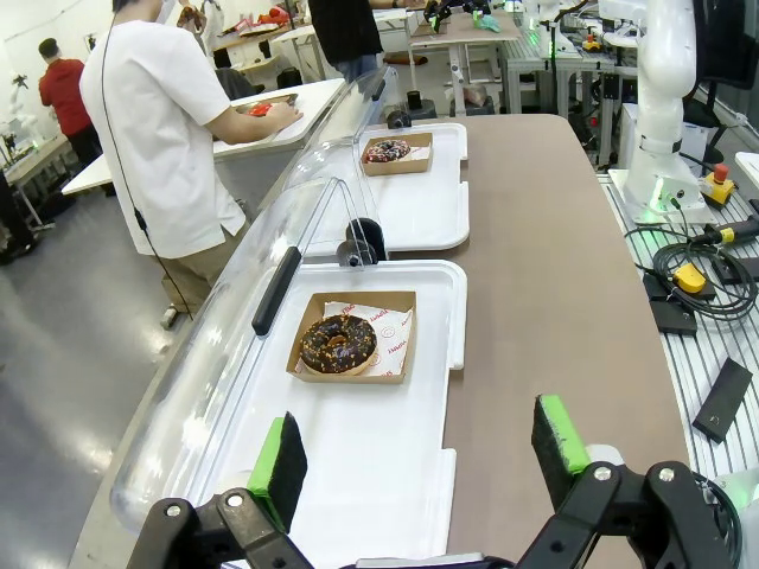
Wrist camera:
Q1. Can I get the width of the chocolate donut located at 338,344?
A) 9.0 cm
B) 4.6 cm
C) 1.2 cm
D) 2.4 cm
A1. A

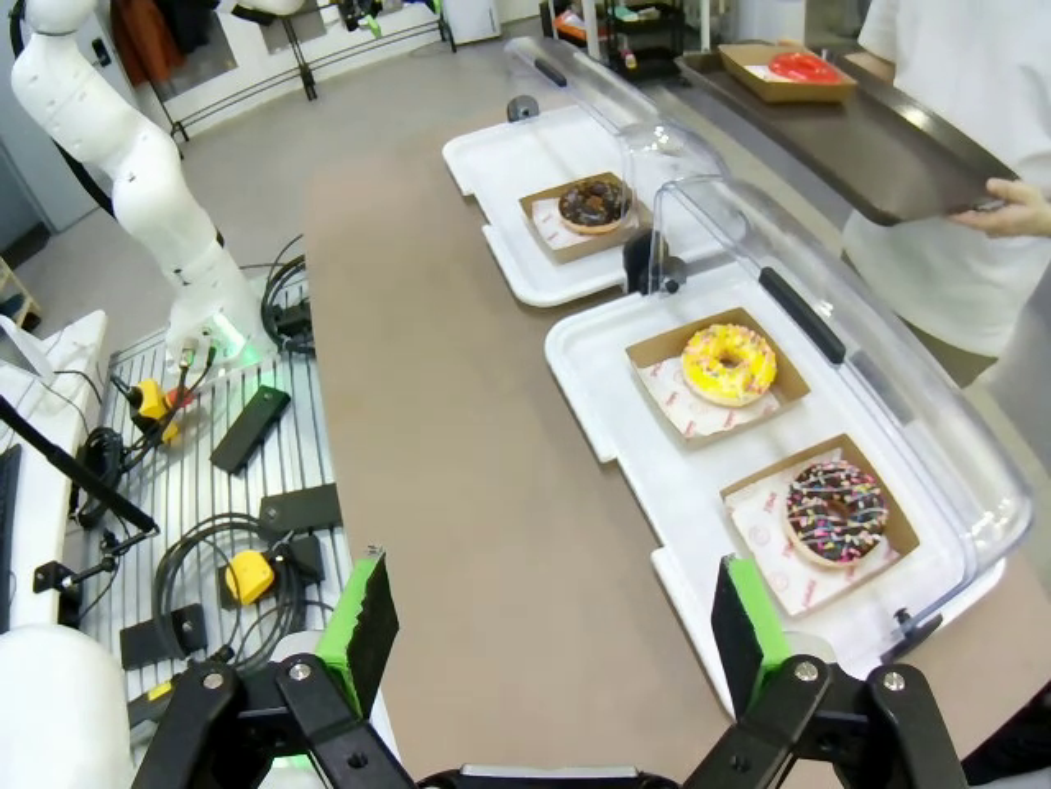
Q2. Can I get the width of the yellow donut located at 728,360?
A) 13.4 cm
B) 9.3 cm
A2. B

